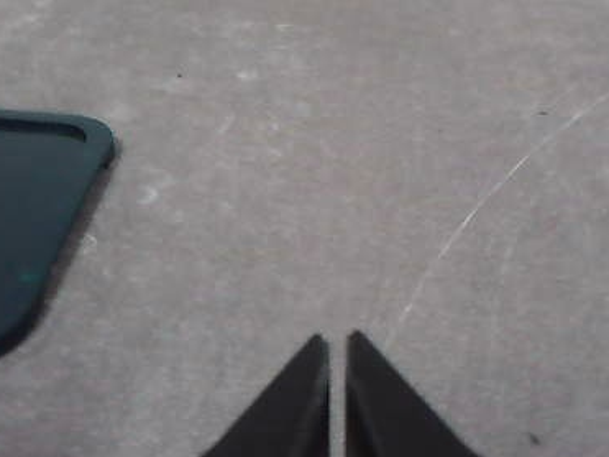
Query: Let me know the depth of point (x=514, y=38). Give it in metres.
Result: 0.54 metres
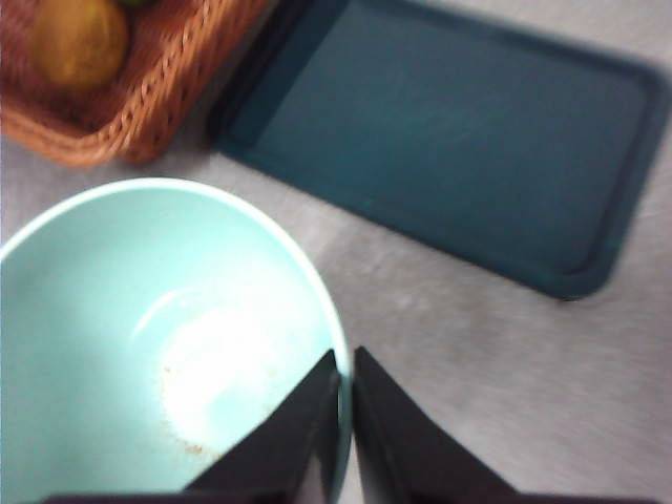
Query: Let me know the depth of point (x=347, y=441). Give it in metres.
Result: 0.11 metres
